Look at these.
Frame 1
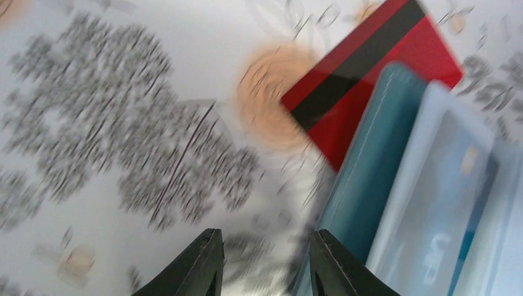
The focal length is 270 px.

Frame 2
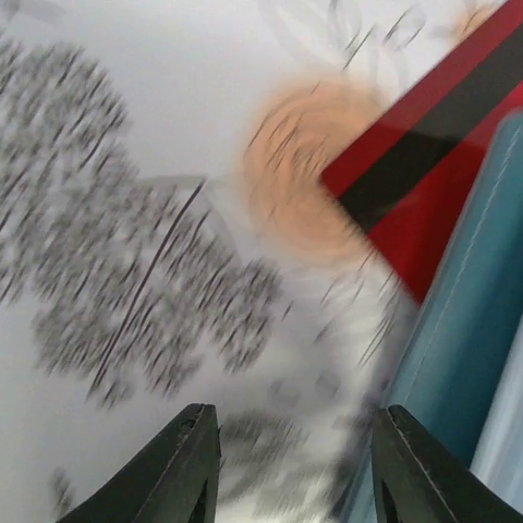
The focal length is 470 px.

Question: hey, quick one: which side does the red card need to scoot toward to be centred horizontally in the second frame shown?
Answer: left

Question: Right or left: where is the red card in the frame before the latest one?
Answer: right

